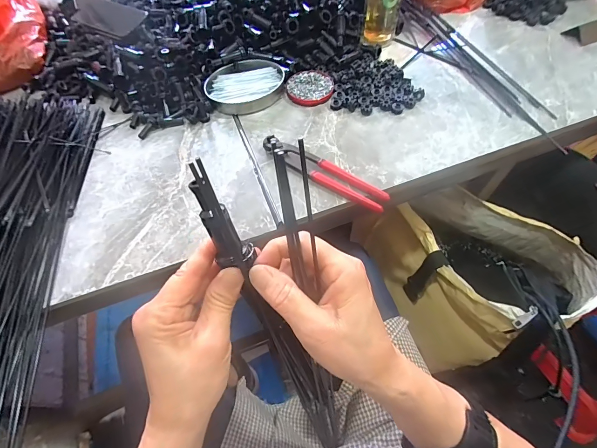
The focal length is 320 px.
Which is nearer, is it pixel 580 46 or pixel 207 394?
pixel 207 394

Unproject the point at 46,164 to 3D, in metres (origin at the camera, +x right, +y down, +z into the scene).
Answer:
(-0.355, -0.084, 0.450)

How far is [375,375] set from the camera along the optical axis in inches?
8.52

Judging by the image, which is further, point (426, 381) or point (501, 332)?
point (501, 332)

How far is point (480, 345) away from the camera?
591 mm

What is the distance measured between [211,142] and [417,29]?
1.509 feet

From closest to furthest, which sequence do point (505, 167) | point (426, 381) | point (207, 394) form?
1. point (207, 394)
2. point (426, 381)
3. point (505, 167)

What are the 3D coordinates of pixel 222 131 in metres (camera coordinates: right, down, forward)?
(-0.123, -0.150, 0.518)

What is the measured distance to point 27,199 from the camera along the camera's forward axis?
41.4cm

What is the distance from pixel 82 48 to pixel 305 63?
16.31 inches

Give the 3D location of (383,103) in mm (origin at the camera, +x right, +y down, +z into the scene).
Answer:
(138, -197, 522)

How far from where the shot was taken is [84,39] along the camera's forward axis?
603 millimetres

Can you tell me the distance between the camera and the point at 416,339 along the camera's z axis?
69.3 centimetres

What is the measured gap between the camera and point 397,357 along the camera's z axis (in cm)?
22.9

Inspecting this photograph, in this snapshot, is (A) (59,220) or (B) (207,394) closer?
(B) (207,394)

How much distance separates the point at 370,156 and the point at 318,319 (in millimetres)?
321

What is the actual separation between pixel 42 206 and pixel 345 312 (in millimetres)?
428

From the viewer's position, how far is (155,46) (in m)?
0.57

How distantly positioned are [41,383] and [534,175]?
3.986 feet

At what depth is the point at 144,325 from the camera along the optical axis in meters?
0.21

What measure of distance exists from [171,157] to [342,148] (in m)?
0.26

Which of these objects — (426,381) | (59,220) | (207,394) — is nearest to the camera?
(207,394)

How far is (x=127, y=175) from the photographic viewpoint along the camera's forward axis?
1.552ft
